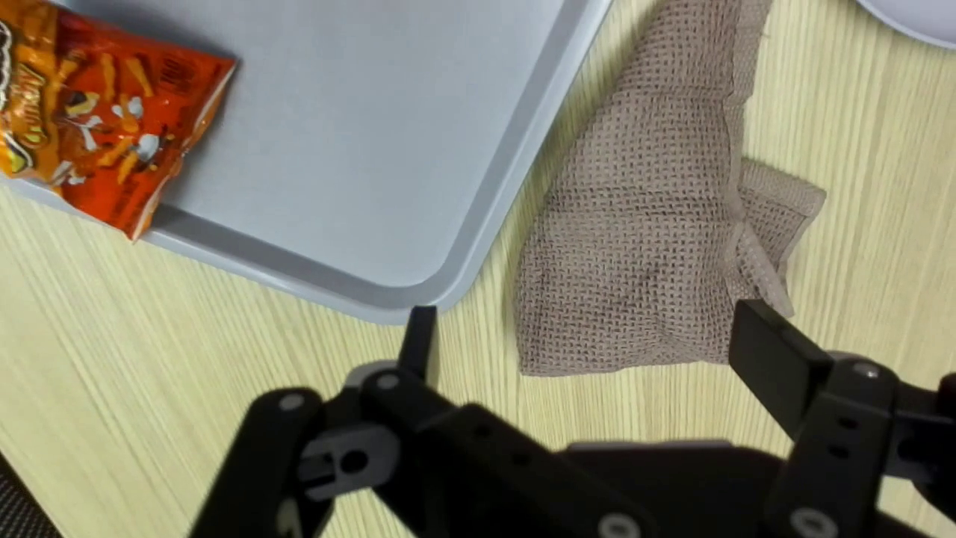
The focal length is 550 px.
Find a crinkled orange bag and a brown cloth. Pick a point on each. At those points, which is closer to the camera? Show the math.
Crinkled orange bag: at (110, 94), depth ≈ 25.5 cm
Brown cloth: at (672, 223), depth ≈ 28.2 cm
Depths: 25.5 < 28.2
Closer: crinkled orange bag
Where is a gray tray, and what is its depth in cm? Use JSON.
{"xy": [340, 196], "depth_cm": 32.8}
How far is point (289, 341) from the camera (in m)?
0.379
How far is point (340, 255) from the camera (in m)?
0.346
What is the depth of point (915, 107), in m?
0.307
